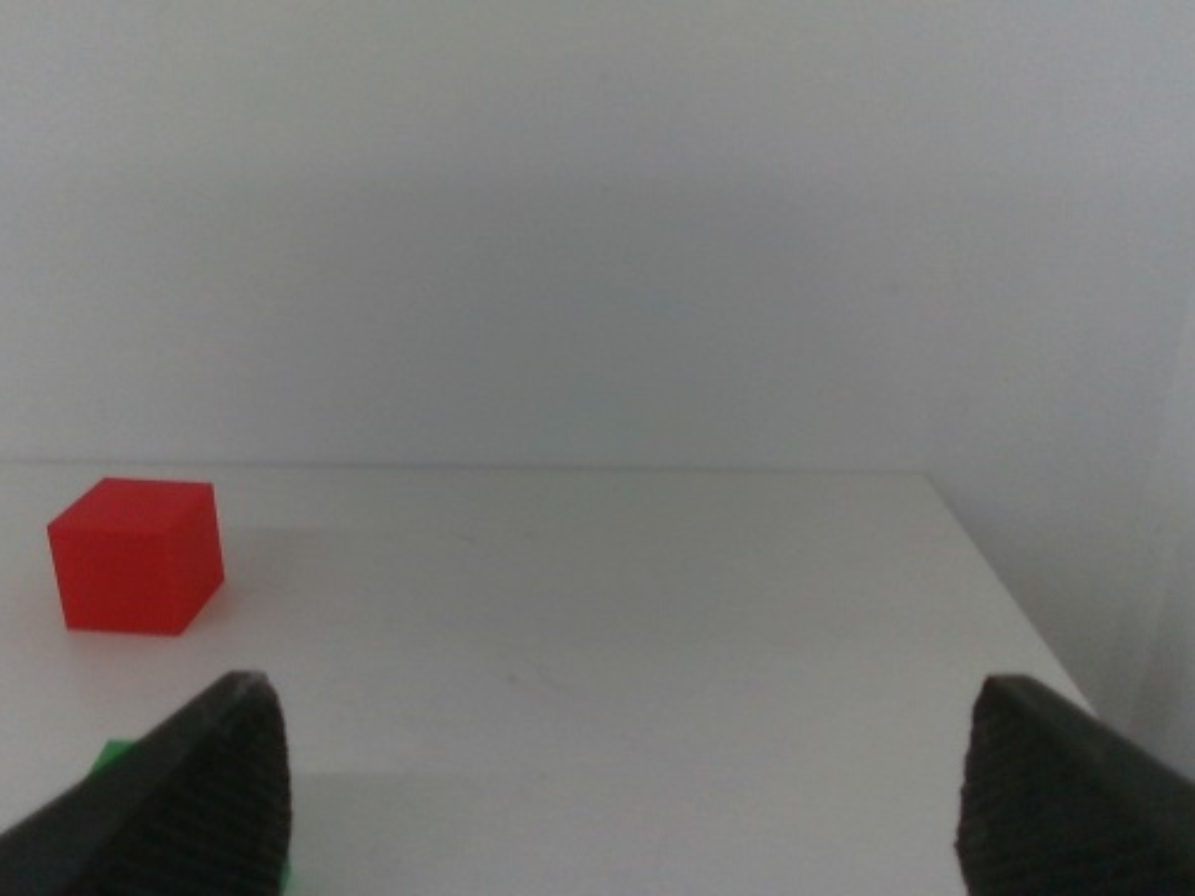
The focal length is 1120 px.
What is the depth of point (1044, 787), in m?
0.101
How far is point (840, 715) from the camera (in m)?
0.469
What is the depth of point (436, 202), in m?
0.614
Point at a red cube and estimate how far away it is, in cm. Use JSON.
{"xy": [135, 556], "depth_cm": 49.0}
